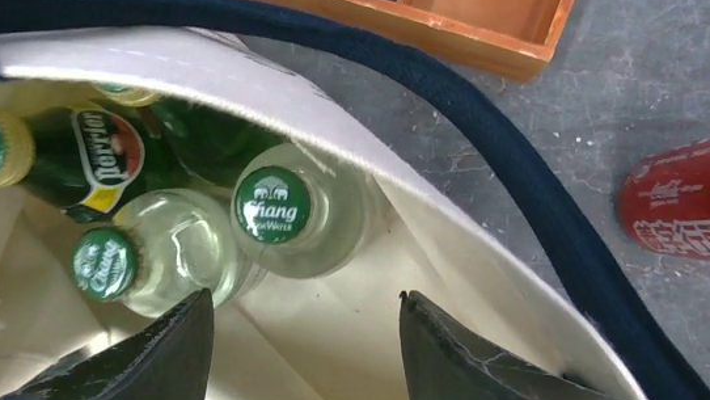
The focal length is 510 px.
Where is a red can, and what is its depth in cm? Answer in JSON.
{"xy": [673, 201], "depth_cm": 24.7}
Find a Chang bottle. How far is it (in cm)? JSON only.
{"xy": [304, 214], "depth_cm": 17.3}
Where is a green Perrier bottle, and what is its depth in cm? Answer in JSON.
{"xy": [85, 156], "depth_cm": 21.8}
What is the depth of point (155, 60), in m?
0.110
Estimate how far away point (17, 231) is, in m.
0.243
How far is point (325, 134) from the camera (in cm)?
9.5
